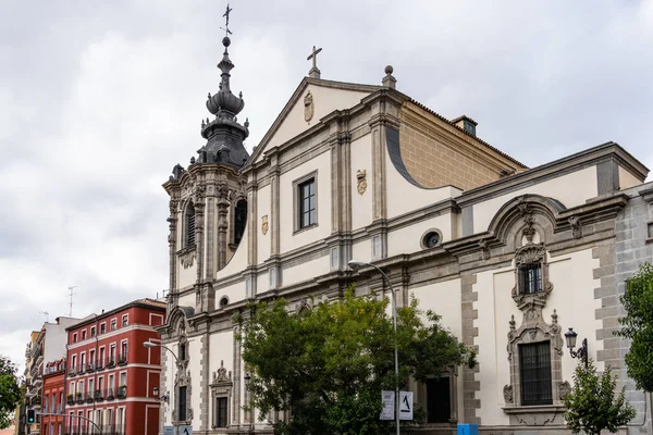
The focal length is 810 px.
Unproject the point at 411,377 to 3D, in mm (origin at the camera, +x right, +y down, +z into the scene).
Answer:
(2607, 4899, 24812)

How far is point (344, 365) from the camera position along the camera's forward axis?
73.1 ft

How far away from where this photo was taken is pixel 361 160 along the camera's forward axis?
96.5 feet

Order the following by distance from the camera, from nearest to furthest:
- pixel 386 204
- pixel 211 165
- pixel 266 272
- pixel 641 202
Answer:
1. pixel 641 202
2. pixel 386 204
3. pixel 266 272
4. pixel 211 165

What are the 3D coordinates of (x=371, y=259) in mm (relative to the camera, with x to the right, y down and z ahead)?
(1542, 1430, 27750)

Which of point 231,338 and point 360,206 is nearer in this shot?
point 360,206

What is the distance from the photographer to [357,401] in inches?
877

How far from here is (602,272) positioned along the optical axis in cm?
2034

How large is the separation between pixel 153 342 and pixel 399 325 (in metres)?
32.7

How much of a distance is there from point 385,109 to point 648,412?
1417 cm

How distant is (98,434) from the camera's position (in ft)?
176

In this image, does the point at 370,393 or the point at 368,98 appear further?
the point at 368,98

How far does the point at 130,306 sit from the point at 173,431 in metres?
20.7

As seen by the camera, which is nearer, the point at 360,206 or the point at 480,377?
the point at 480,377

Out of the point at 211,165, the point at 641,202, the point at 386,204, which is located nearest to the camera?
the point at 641,202

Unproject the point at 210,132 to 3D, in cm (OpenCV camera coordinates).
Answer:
(-618, -455, 4334)

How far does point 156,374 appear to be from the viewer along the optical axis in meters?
51.7

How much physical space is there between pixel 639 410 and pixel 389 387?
6.41 metres

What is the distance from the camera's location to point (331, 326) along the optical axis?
913 inches

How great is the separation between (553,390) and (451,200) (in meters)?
6.77

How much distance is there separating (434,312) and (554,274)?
431cm

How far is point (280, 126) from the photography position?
34.4 m

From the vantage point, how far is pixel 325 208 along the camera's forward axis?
100 ft
